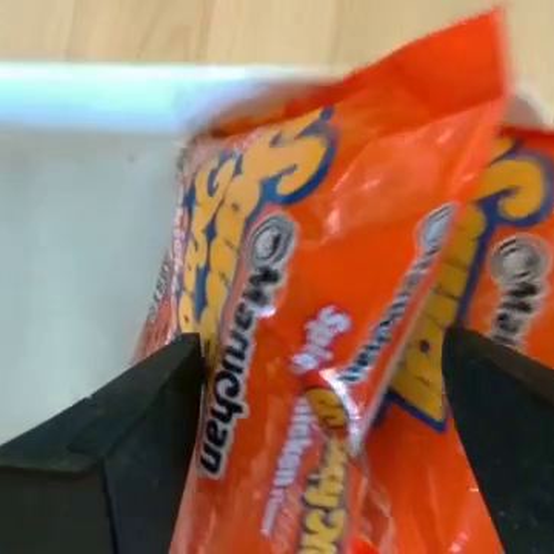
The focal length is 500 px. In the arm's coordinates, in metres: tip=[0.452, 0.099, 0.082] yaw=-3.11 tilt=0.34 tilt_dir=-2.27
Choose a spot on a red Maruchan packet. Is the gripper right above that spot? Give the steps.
Red Maruchan packet: pixel (531, 285)
Where the gripper would land: (318, 363)
Error right in the image ≈ 0.043 m
Error up in the image ≈ 0.018 m
Image right, in the arm's axes = (cos(yaw), sin(yaw)) = (cos(-3.11), sin(-3.11)) = (-1.000, -0.032)
Image up, in the arm's axes = (-sin(yaw), cos(yaw)) = (0.032, -1.000)
Move = error right × image right + error up × image up = 0.043 × (-1.000, -0.032) + 0.018 × (0.032, -1.000) = (-0.042, -0.019) m
Goal = tip + move = (0.452, 0.099) + (-0.042, -0.019) = (0.410, 0.080) m
Length of the move = √((-0.042)² + (-0.019)²) = 0.046 m
Lined up (within 0.02 m)? 0.046 ≥ 0.02, so no
